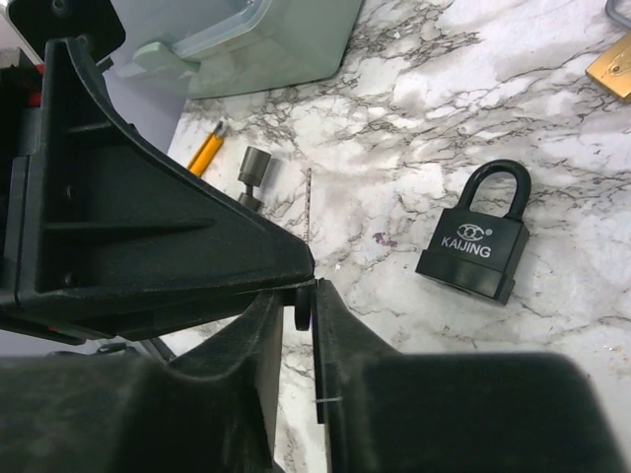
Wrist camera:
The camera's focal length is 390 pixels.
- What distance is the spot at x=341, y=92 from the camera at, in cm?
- Its depth is about 39.6 centimetres.
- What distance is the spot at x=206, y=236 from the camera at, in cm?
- Its depth is about 12.7 centimetres.
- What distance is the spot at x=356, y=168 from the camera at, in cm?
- Its depth is about 35.3 centimetres.
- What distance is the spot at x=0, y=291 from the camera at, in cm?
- Its depth is about 10.3 centimetres.
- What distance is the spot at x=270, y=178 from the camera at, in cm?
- Its depth is about 44.4 centimetres.
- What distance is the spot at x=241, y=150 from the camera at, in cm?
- Its depth is about 51.0 centimetres.
